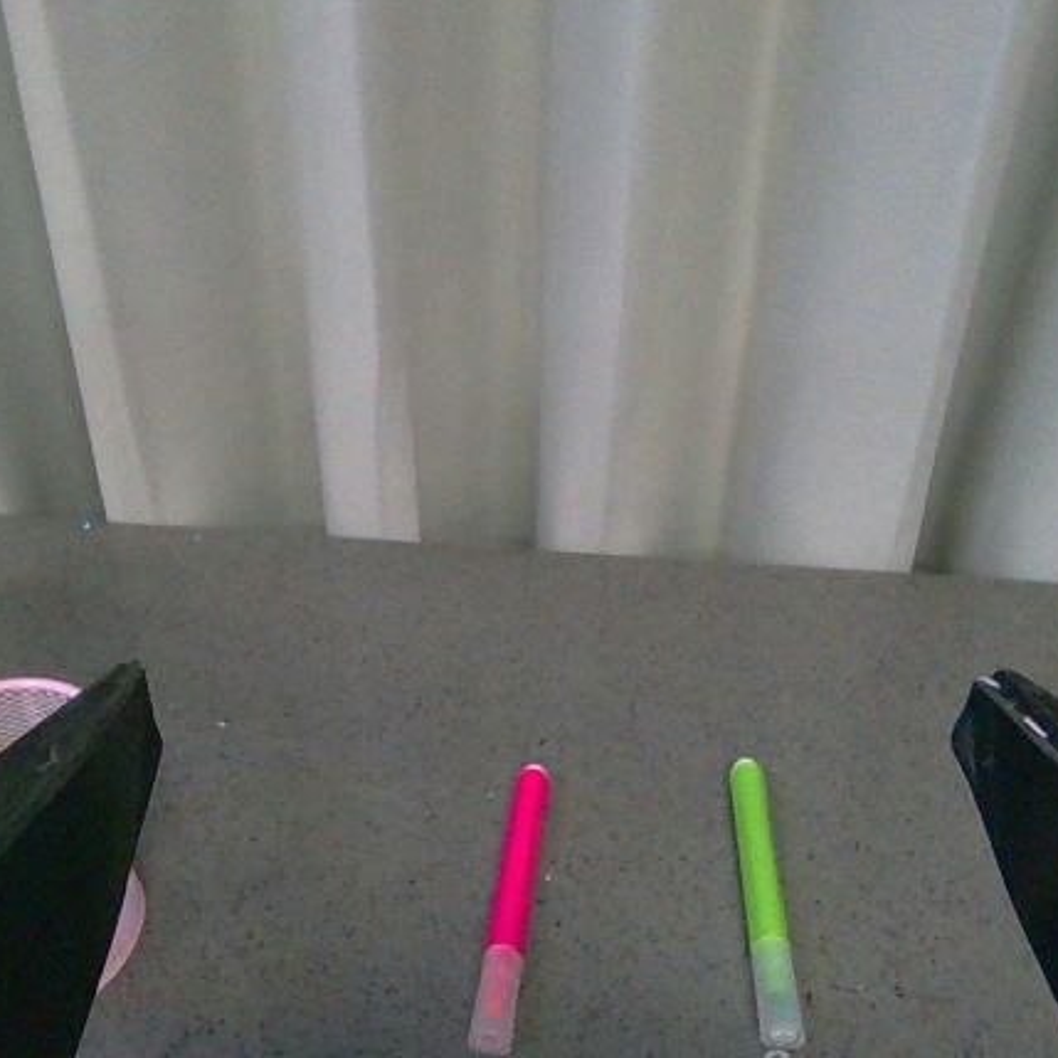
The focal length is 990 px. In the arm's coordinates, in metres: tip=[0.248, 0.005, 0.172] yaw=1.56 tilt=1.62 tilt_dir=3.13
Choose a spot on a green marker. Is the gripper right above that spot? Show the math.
Green marker: pixel (758, 886)
Where the gripper would land: below the image
Gap right in the image ≈ 0.106 m
Gap up in the image ≈ 0.206 m
Image right, in the arm's axes = (cos(yaw), sin(yaw)) = (cos(1.56), sin(1.56)) = (0.011, 1.000)
Image up, in the arm's axes = (-sin(yaw), cos(yaw)) = (-1.000, 0.011)
Move = gap right × image right + gap up × image up = 0.106 × (0.011, 1.000) + 0.206 × (-1.000, 0.011) = (-0.205, 0.108) m
Goal = tip + move = (0.248, 0.005) + (-0.205, 0.108) = (0.043, 0.113) m
Length of the move = √((-0.205)² + 0.108²) = 0.232 m
Lined up (within 0.02 m)? 0.232 ≥ 0.02, so no
